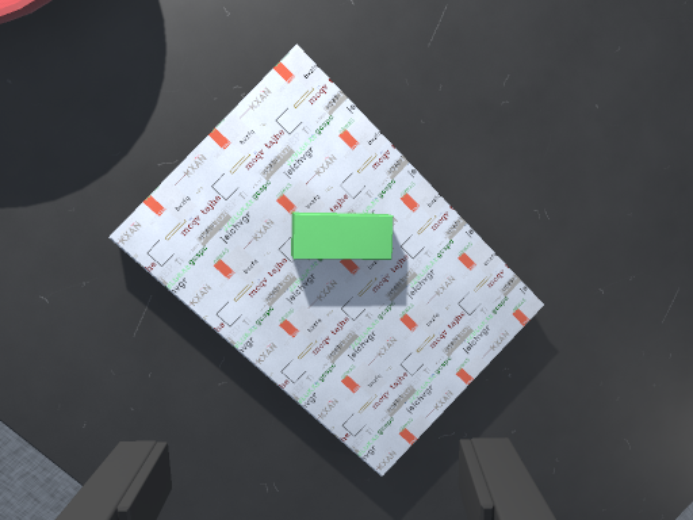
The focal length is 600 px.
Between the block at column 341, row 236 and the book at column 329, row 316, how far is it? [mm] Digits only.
56

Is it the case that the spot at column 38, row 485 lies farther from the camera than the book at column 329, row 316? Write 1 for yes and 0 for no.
1

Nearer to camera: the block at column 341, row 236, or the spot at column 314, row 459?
block at column 341, row 236

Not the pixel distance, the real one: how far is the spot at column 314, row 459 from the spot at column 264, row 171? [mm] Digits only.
199

